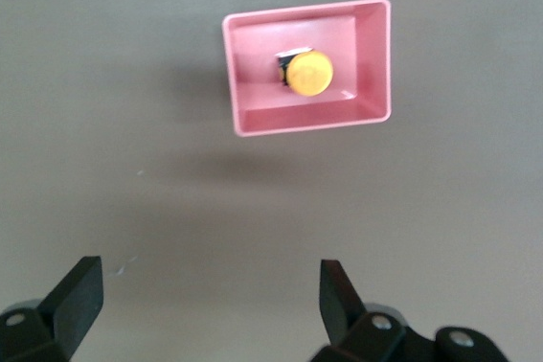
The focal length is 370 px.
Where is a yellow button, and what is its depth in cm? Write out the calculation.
Location: (309, 69)
Edge pixels: (286, 73), (332, 73)
Size in pixels = 332 - 286 = 46 px
True size: about 3.9 cm
Depth = focal length * true size / size in pixels = 370 * 3.9 / 46 = 31.4 cm
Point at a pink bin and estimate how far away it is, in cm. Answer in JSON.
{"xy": [350, 31], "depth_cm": 38.6}
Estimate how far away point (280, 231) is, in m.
0.446
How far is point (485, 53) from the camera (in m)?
0.395
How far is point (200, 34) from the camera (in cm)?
38.6
